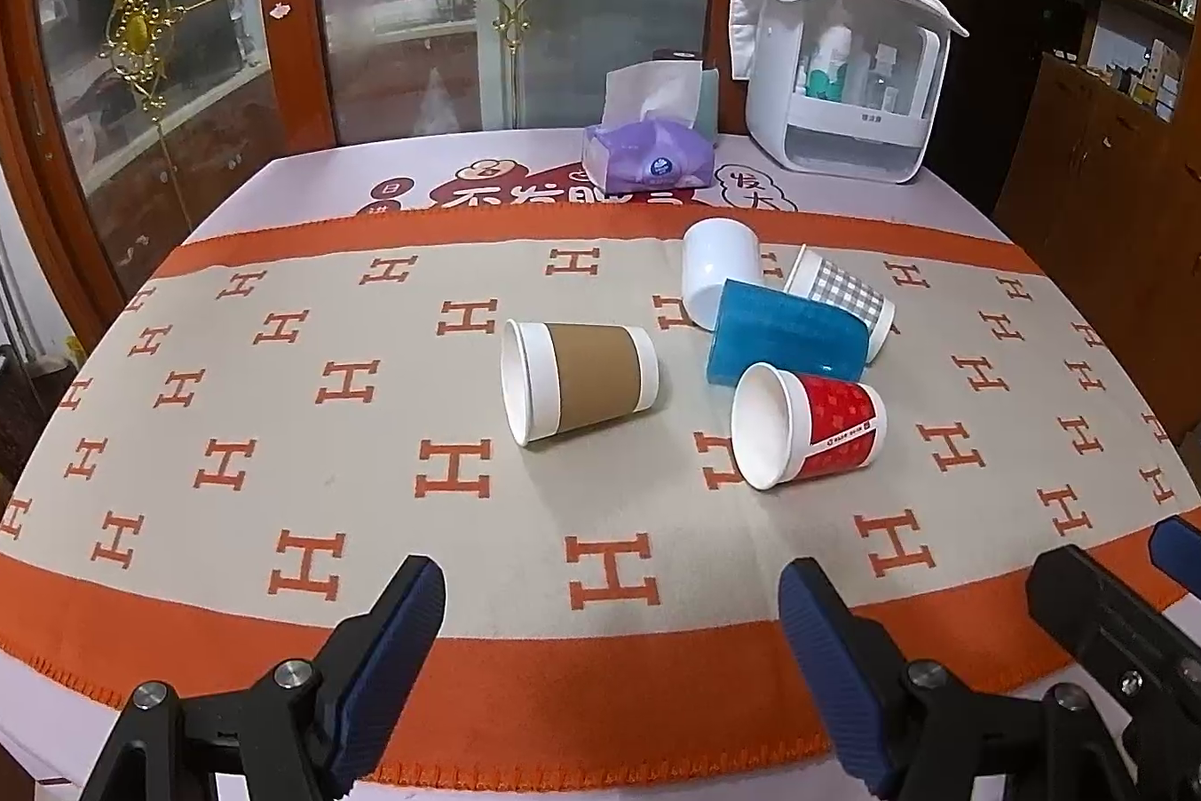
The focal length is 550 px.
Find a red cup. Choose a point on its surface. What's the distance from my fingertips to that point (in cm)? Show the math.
Where the fingertips would meet: at (613, 555), depth ≈ 13.1 cm
Red cup: at (793, 425), depth ≈ 28.3 cm
Forward = object depth − fingertip depth = 28.3 − 13.1 = 15.2 cm
Right of the fingertips ≈ 9.6 cm
Down from the fingertips ≈ -2.8 cm
Total distance = √(forward² + right² + down²) = √(15.2² + 9.6² + (-2.8)²) = 18.2 cm
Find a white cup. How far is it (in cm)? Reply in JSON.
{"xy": [718, 249], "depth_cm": 41.9}
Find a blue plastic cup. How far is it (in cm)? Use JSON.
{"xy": [762, 325], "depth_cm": 34.4}
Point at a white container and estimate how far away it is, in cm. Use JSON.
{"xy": [802, 132], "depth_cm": 65.4}
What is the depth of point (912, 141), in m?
0.641
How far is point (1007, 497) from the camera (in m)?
0.324
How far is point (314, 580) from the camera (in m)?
0.269
